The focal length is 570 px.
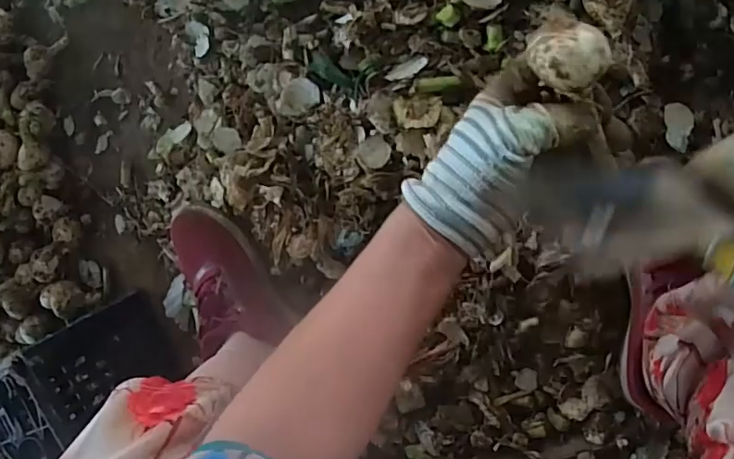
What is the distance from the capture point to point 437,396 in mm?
596

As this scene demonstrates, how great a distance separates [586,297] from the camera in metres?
0.533

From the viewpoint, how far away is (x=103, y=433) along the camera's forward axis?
0.407 meters

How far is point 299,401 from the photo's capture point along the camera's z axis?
0.291 meters

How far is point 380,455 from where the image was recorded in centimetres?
66.3

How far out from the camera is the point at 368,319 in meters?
0.308

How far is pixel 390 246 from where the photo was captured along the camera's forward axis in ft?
1.040

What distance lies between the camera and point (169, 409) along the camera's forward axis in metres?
0.435

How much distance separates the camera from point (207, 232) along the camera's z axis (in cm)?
58.1
